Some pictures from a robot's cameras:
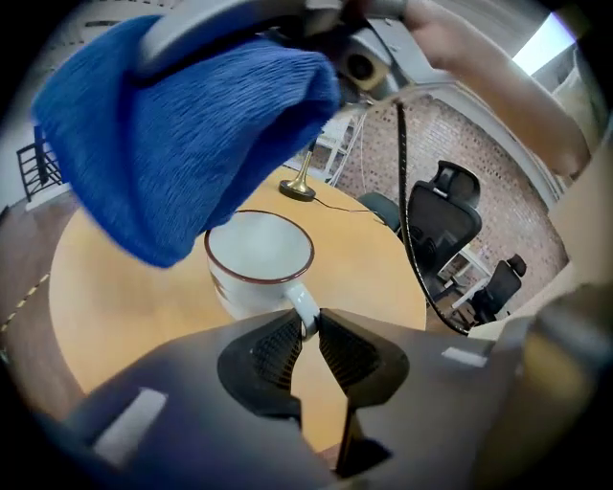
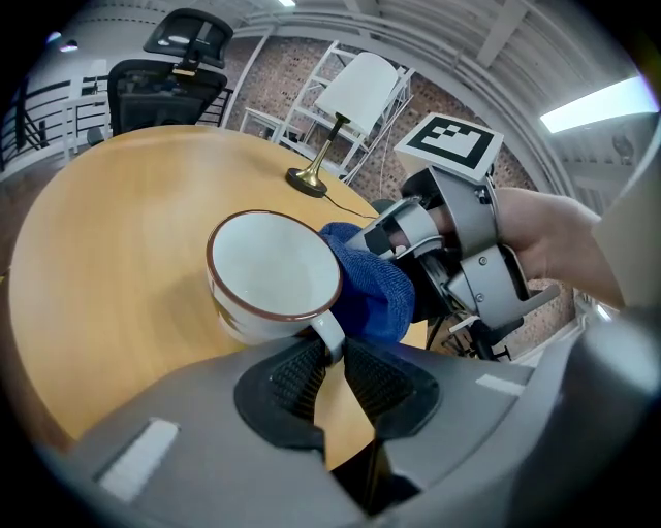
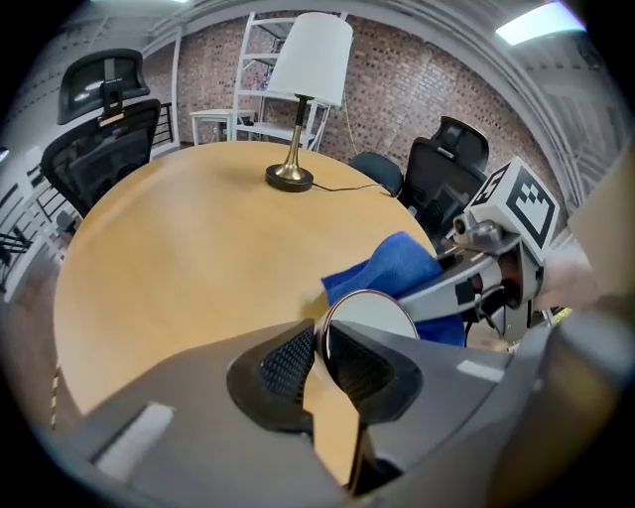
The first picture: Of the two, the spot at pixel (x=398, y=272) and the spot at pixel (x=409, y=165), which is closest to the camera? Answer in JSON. {"answer": "spot at pixel (x=398, y=272)"}
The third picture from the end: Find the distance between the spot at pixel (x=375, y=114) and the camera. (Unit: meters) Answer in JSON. {"answer_m": 1.52}
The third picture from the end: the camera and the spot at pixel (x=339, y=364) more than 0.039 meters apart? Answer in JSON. {"answer": true}
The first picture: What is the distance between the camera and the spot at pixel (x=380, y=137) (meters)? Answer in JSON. {"answer_m": 1.65}
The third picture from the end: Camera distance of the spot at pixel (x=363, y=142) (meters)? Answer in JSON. {"answer_m": 1.77}
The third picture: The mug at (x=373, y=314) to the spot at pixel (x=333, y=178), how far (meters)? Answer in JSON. {"answer_m": 0.47}
